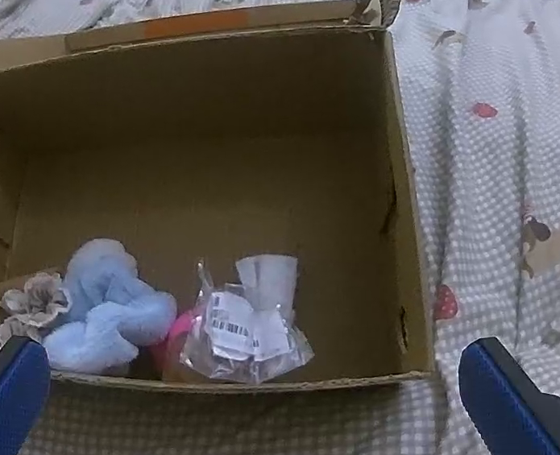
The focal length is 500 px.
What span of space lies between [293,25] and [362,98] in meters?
0.157

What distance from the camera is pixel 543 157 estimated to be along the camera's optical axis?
1.133 ft

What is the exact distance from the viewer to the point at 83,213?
1.122 feet

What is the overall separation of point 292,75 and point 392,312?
153 mm

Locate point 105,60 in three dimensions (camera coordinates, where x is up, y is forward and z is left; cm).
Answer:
(9.9, 27.0, 10.4)

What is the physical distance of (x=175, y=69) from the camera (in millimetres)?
282

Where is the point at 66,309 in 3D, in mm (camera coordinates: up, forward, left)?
(-46, 250, 116)

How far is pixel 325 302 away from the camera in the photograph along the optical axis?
29.7 centimetres

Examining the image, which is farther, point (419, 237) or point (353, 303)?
point (353, 303)

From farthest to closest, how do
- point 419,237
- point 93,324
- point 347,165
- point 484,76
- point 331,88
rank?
point 484,76 > point 347,165 > point 331,88 > point 93,324 > point 419,237

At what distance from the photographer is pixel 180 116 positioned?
327mm

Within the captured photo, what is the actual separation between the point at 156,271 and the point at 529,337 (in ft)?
0.799

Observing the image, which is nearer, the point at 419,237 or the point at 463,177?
the point at 419,237

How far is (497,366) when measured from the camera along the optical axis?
93mm

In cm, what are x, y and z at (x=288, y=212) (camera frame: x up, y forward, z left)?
(1.0, 32.7, -0.6)

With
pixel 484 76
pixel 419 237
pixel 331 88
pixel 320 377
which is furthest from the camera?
pixel 484 76

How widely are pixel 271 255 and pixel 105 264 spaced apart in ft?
0.319

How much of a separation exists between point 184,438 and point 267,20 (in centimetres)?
35.0

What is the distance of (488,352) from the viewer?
0.321 ft

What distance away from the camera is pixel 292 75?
28.8cm

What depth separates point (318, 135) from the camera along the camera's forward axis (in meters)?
0.345

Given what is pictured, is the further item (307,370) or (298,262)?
(298,262)
